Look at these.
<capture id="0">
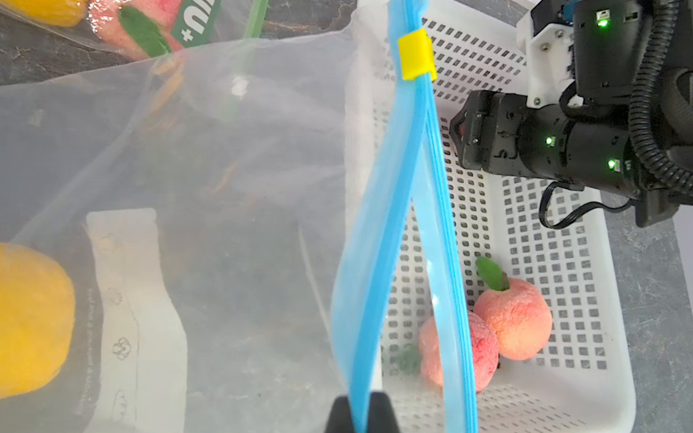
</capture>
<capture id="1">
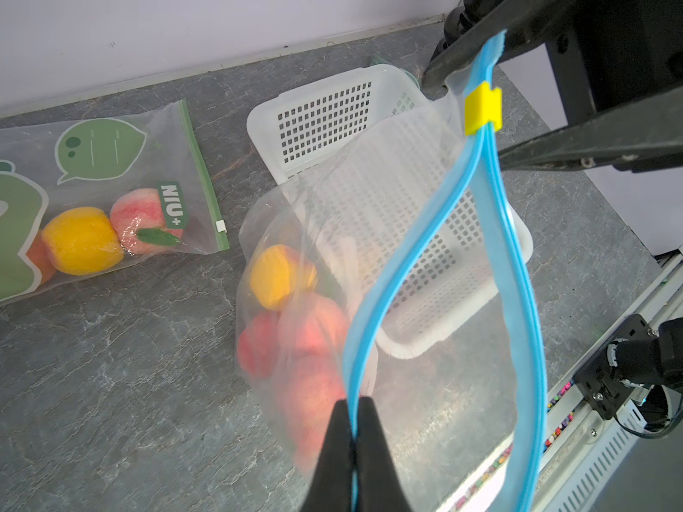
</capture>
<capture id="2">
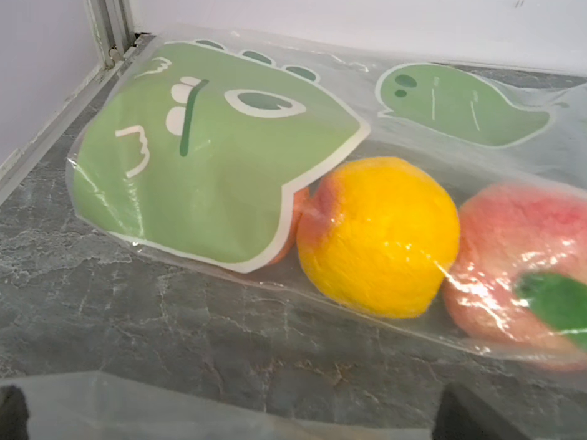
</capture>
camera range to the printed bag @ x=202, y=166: 20.8 centimeters
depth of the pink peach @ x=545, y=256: 18.5 centimeters
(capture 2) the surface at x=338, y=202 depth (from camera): 19.5 centimeters
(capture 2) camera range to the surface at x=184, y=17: 45.0 centimeters
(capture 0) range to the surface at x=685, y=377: 59.0 centimeters
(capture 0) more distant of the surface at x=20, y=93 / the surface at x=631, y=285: the surface at x=631, y=285
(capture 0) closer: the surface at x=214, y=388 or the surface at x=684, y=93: the surface at x=684, y=93
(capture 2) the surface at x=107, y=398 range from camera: 19.7 centimeters
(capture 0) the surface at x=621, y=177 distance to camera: 25.0 centimeters
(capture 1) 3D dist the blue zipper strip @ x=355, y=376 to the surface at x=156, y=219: 34.5 centimeters
